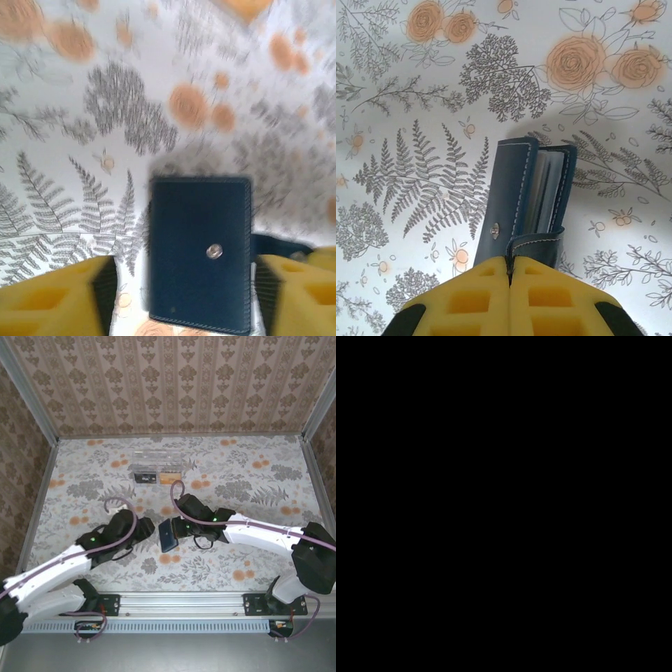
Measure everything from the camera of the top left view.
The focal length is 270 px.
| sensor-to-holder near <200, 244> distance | 18.9 cm |
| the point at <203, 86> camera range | 25.9 cm |
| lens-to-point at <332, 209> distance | 35.6 cm |
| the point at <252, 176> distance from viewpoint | 28.1 cm |
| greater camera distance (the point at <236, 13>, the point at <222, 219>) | the point at <236, 13> |
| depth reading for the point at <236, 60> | 28.7 cm |
